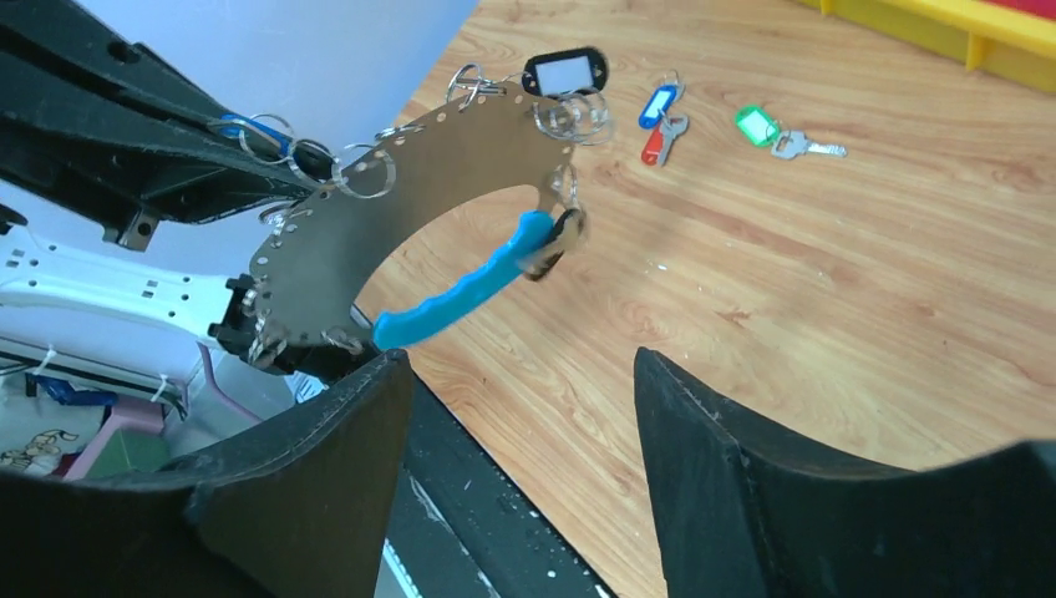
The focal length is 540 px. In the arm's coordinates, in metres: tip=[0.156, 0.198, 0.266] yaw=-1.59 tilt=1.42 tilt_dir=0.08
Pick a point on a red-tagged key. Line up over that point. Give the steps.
Red-tagged key: pixel (654, 143)
Going straight down, the gripper lands at: (731, 492)
Offset right in the picture ≈ -0.012 m
Offset up in the picture ≈ 0.302 m
Picture right, in the arm's axes = (cos(yaw), sin(yaw)) = (cos(-1.59), sin(-1.59)) = (-0.019, -1.000)
Picture up, in the arm's axes = (-sin(yaw), cos(yaw)) = (1.000, -0.019)
Move = offset right * picture right + offset up * picture up = -0.012 * (-0.019, -1.000) + 0.302 * (1.000, -0.019) = (0.302, 0.006) m
Goal = tip + move = (0.156, 0.198) + (0.302, 0.006) = (0.458, 0.204) m
Distance to move = sqrt(0.302^2 + 0.006^2) = 0.302 m
Already lined up (within 0.02 m)? 0.302 >= 0.02, so no
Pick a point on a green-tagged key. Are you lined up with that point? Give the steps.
Green-tagged key: pixel (754, 125)
Going straight down, the gripper lands at: (731, 492)
Offset right in the picture ≈ 0.071 m
Offset up in the picture ≈ 0.277 m
Picture right, in the arm's axes = (cos(yaw), sin(yaw)) = (cos(-1.59), sin(-1.59)) = (-0.019, -1.000)
Picture up, in the arm's axes = (-sin(yaw), cos(yaw)) = (1.000, -0.019)
Move = offset right * picture right + offset up * picture up = 0.071 * (-0.019, -1.000) + 0.277 * (1.000, -0.019) = (0.276, -0.076) m
Goal = tip + move = (0.156, 0.198) + (0.276, -0.076) = (0.432, 0.122) m
Distance to move = sqrt(0.276^2 + (-0.076)^2) = 0.286 m
Lined up (within 0.02 m)? 0.286 >= 0.02, so no
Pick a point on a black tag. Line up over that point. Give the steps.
Black tag: pixel (562, 72)
Going straight down, the gripper lands at: (731, 492)
Offset right in the picture ≈ 0.009 m, ignoring height (the point only appears left of the landing spot because of the viewpoint)
Offset up in the picture ≈ 0.143 m
Picture right, in the arm's axes = (cos(yaw), sin(yaw)) = (cos(-1.59), sin(-1.59)) = (-0.019, -1.000)
Picture up, in the arm's axes = (-sin(yaw), cos(yaw)) = (1.000, -0.019)
Move = offset right * picture right + offset up * picture up = 0.009 * (-0.019, -1.000) + 0.143 * (1.000, -0.019) = (0.143, -0.012) m
Goal = tip + move = (0.156, 0.198) + (0.143, -0.012) = (0.299, 0.186) m
Distance to move = sqrt(0.143^2 + (-0.012)^2) = 0.144 m
Already lined up (within 0.02 m)? 0.144 >= 0.02, so no
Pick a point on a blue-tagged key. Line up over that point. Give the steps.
Blue-tagged key: pixel (661, 102)
Going straight down, the gripper lands at: (731, 492)
Offset right in the picture ≈ 0.001 m
Offset up in the picture ≈ 0.346 m
Picture right, in the arm's axes = (cos(yaw), sin(yaw)) = (cos(-1.59), sin(-1.59)) = (-0.019, -1.000)
Picture up, in the arm's axes = (-sin(yaw), cos(yaw)) = (1.000, -0.019)
Move = offset right * picture right + offset up * picture up = 0.001 * (-0.019, -1.000) + 0.346 * (1.000, -0.019) = (0.346, -0.008) m
Goal = tip + move = (0.156, 0.198) + (0.346, -0.008) = (0.502, 0.190) m
Distance to move = sqrt(0.346^2 + (-0.008)^2) = 0.346 m
Already lined up (within 0.02 m)? 0.346 >= 0.02, so no
